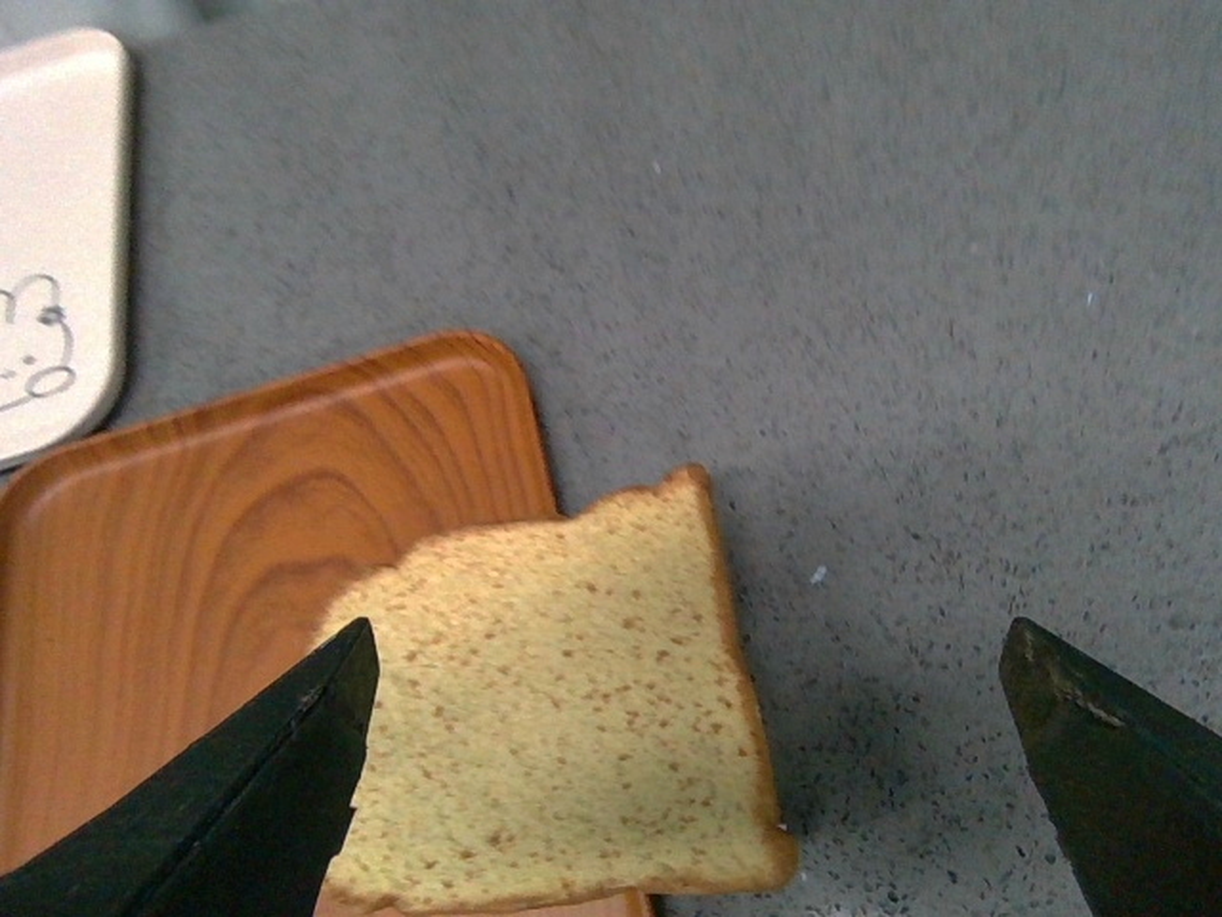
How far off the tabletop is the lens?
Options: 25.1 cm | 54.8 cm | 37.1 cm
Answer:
25.1 cm
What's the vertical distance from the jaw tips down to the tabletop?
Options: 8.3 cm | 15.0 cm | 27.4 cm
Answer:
15.0 cm
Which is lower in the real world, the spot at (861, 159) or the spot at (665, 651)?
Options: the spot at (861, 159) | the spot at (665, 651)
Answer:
the spot at (861, 159)
